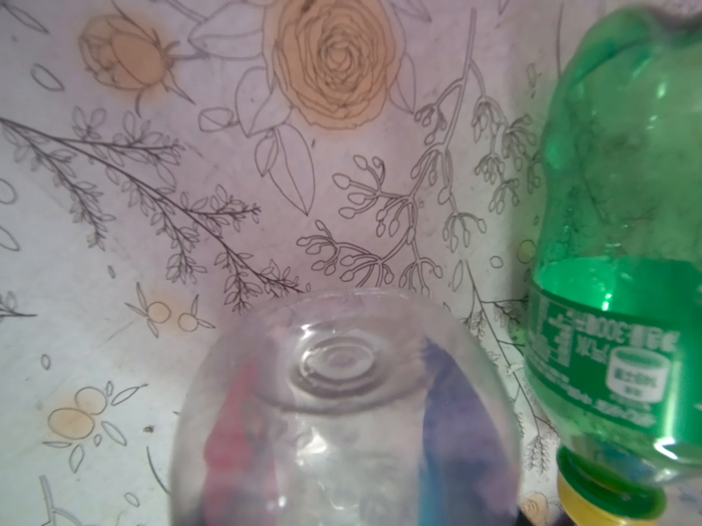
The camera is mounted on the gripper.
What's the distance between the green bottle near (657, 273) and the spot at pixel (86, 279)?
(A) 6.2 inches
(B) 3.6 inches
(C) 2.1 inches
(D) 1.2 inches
A

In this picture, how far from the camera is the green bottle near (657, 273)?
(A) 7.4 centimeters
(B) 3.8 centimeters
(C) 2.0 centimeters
A

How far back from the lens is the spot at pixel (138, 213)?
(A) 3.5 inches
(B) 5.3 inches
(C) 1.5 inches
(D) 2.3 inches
A

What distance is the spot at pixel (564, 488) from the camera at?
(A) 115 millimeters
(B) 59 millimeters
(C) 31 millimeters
A

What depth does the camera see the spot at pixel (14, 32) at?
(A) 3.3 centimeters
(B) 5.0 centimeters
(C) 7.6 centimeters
C

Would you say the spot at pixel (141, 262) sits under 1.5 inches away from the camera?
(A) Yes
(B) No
B

